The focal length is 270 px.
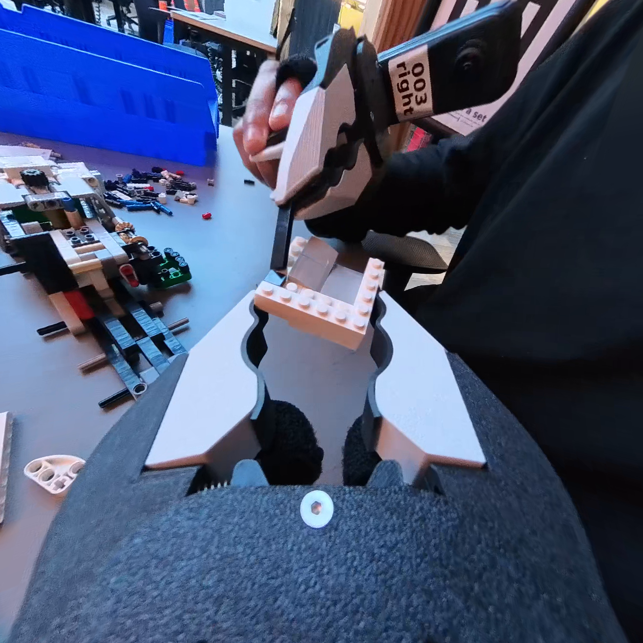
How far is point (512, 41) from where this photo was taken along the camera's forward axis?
0.493ft

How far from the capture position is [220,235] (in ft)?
1.017

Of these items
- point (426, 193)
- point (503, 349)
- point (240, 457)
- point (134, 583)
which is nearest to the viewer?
point (134, 583)

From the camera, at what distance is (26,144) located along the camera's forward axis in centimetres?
32.8

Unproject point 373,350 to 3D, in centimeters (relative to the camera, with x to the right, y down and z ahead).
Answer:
(2.2, 1.2, 11.3)

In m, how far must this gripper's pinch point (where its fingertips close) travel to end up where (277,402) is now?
0.088

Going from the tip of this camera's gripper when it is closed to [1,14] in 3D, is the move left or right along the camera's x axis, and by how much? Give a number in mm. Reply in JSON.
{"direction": "left", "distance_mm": 455}

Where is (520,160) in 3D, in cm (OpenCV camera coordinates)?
(17.7, -14.3, 24.0)

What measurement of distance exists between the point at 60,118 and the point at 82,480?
0.488 m

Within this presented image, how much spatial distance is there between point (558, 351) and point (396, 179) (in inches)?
8.97

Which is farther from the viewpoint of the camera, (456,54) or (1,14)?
(1,14)

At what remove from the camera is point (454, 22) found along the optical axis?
16.5cm

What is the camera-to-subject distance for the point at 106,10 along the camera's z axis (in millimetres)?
3818

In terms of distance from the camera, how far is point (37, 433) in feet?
0.481

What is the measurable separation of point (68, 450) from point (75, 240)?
131 mm

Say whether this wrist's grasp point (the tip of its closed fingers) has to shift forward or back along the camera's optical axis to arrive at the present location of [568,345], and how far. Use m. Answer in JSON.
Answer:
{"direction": "forward", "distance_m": 0.028}

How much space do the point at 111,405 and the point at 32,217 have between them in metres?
0.150

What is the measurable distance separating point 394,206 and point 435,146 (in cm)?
10.7

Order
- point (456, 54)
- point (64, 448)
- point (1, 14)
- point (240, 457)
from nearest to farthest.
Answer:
point (240, 457) → point (64, 448) → point (456, 54) → point (1, 14)

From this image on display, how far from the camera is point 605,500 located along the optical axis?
16.1 cm

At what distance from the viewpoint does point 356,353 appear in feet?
0.792

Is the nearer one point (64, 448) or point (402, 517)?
point (402, 517)

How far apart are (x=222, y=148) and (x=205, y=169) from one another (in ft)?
0.354

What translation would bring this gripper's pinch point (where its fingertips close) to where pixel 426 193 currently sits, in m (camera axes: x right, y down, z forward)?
(0.124, -0.137, 0.166)

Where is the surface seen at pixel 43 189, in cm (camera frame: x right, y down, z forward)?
(-19.2, -9.1, 18.6)

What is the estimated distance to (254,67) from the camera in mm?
2690

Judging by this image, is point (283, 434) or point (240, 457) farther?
point (283, 434)
